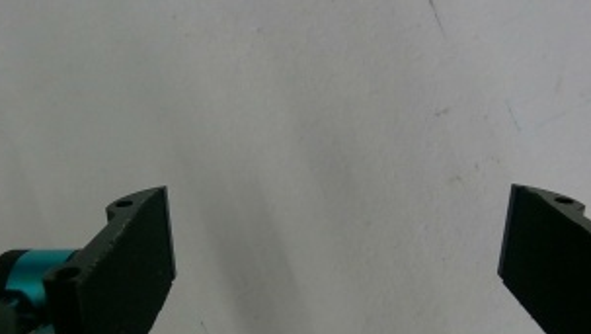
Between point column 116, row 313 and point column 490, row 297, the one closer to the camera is point column 116, row 313.
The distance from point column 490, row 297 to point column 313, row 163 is 3.6 inches.
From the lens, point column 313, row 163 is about 6.6 inches away.
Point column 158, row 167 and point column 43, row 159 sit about 1.6 inches from each other.
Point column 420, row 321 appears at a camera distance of 6.6 inches.
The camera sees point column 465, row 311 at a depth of 6.7 inches.
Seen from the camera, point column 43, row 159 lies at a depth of 6.1 inches.
